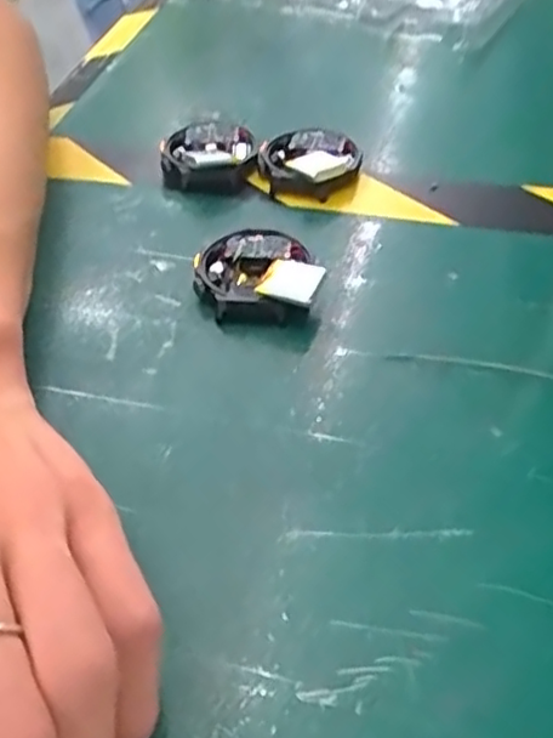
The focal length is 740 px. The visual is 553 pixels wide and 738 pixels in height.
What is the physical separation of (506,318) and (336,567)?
13.5 cm

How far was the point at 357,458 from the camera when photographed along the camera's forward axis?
0.253 meters

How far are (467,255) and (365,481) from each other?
0.131 metres

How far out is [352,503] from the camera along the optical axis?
0.783 feet

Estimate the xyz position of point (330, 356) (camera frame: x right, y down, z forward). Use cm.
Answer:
(2.1, -0.5, 29.1)

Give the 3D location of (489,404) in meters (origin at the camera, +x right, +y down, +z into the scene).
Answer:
(0.075, 0.013, 0.271)

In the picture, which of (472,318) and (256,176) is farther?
(256,176)

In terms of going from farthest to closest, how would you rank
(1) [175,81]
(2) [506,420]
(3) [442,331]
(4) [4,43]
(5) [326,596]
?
1. (1) [175,81]
2. (4) [4,43]
3. (3) [442,331]
4. (2) [506,420]
5. (5) [326,596]

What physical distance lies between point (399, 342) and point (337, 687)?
0.454 ft

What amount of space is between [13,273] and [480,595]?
0.192 m

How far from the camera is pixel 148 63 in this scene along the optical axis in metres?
0.852

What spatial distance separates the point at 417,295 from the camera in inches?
12.37

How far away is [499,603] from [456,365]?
9.7cm

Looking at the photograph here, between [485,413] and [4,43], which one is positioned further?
[4,43]

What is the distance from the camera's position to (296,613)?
209mm

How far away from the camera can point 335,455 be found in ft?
0.840

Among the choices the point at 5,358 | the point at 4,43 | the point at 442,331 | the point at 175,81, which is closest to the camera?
the point at 5,358

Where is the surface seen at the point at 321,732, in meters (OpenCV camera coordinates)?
(0.011, 0.093, 0.189)

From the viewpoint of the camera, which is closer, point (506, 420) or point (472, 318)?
point (506, 420)

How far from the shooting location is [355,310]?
12.10 inches

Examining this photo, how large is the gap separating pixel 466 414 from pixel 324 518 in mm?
71

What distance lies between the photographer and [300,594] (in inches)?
8.43

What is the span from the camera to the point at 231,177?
14.55 inches
